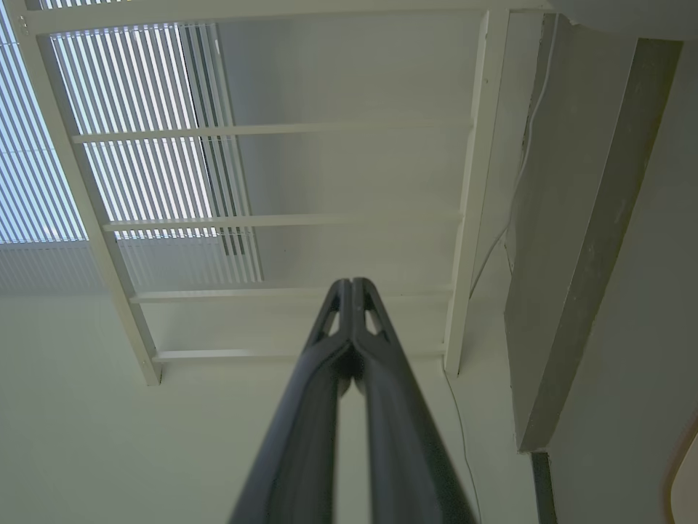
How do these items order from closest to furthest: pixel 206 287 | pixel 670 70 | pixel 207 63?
pixel 670 70
pixel 207 63
pixel 206 287

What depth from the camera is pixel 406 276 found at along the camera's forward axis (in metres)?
1.106

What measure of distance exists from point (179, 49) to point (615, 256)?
3.268 feet

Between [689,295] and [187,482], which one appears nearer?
[689,295]

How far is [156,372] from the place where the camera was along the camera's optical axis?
99.3 centimetres

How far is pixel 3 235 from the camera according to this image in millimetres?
1103

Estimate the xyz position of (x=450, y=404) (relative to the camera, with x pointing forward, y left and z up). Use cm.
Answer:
(97.2, -27.6, -38.7)

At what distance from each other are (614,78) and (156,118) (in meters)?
0.928

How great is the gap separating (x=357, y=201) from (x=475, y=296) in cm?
44.7

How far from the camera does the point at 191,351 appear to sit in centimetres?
99.7

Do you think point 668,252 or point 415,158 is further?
point 415,158

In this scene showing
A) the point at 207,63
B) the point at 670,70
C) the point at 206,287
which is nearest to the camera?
the point at 670,70

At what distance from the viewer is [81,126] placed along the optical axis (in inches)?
29.12

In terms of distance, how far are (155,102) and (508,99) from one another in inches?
33.13

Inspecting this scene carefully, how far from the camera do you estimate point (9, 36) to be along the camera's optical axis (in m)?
0.817

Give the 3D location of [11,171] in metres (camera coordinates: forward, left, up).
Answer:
(1.001, 1.010, 0.271)

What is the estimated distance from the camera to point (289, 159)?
38.07 inches

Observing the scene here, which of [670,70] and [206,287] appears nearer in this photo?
[670,70]

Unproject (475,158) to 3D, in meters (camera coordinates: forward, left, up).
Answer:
(0.714, -0.253, 0.207)

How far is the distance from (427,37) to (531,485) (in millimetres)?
1160

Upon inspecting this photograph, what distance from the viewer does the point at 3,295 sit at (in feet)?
3.578

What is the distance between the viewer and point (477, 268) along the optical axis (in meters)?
1.061
